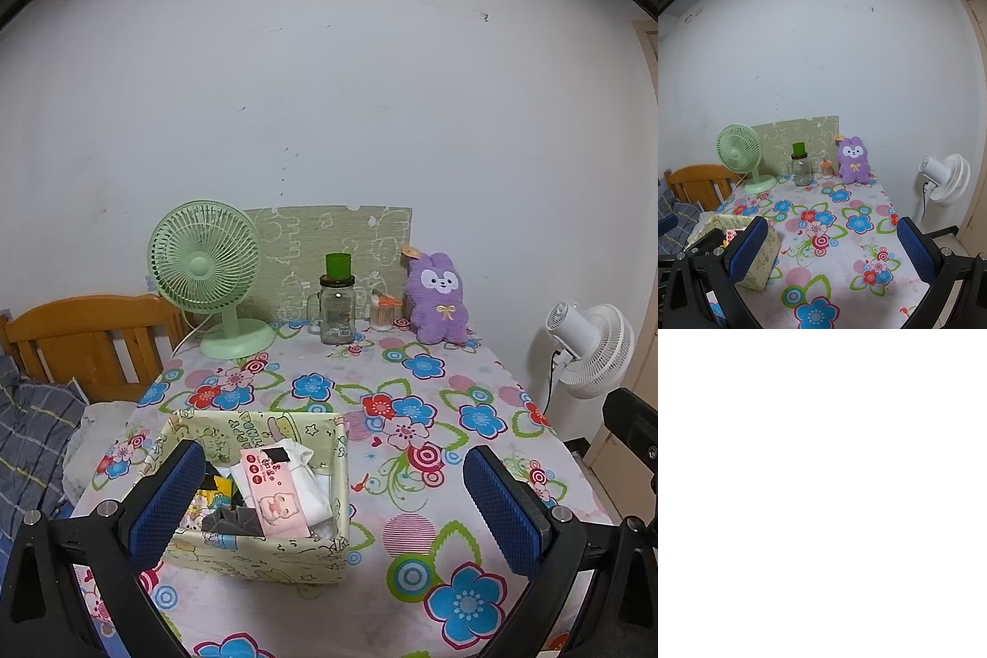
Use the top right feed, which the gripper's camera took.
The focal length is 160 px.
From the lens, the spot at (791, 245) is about 376 millimetres away.
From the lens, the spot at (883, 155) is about 777 millimetres away.
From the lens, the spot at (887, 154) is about 774 millimetres away.
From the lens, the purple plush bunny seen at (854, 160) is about 667 millimetres away.
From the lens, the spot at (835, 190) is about 639 millimetres away.
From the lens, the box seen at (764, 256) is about 281 millimetres away.
